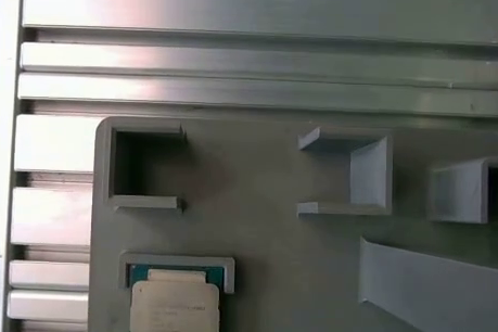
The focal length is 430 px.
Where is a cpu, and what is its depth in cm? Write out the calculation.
Location: (174, 321)
Opposite edges: (129, 319), (219, 322)
Apparent size = sqrt((219 - 129)**2 + (322 - 319)**2) = 90 px
Real size ~ 4.4 cm
Distance = focal length * real size / apparent size = 430 * 4.4 / 90 = 21.0 cm
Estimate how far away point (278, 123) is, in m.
0.228
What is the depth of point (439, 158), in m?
0.227
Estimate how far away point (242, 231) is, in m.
0.225
